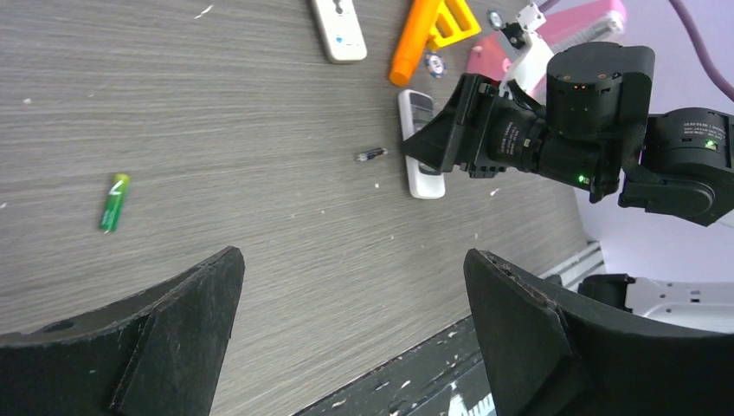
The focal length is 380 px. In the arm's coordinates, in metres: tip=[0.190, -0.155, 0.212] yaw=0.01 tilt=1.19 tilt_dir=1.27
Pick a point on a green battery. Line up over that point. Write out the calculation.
Green battery: at (120, 182)
Spot straight below the gripper: (211, 273)
Offset right in the picture ≈ -0.073 m
Offset up in the picture ≈ 0.064 m
Picture right, in the arm's axes = (cos(yaw), sin(yaw)) = (cos(0.01), sin(0.01)) = (1.000, 0.010)
Picture up, in the arm's axes = (-sin(yaw), cos(yaw)) = (-0.010, 1.000)
Move = offset right × picture right + offset up × picture up = -0.073 × (1.000, 0.010) + 0.064 × (-0.010, 1.000) = (-0.074, 0.063) m
Goal = tip + move = (0.190, -0.155) + (-0.074, 0.063) = (0.116, -0.092) m
Distance to move = √((-0.074)² + 0.063²) = 0.097 m
Lined up to begin with (within 0.02 m)? 0.097 ≥ 0.02, so no
